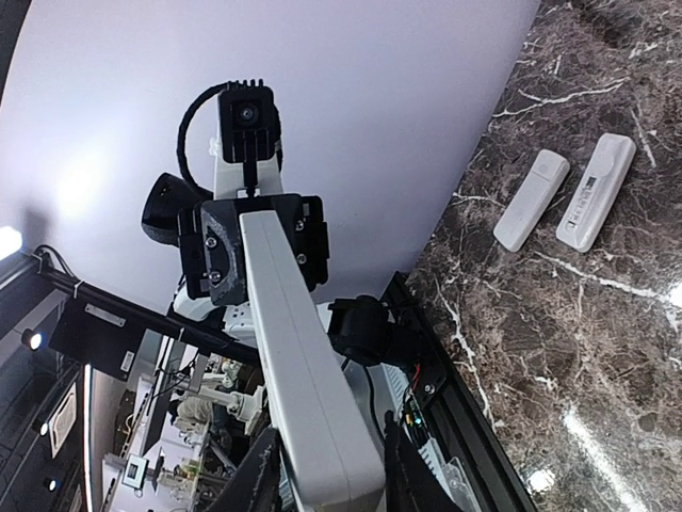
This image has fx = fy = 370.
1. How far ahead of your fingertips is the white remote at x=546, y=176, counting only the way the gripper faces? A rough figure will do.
32 centimetres in the pointing direction.
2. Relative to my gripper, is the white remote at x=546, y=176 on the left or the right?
I'd say right.
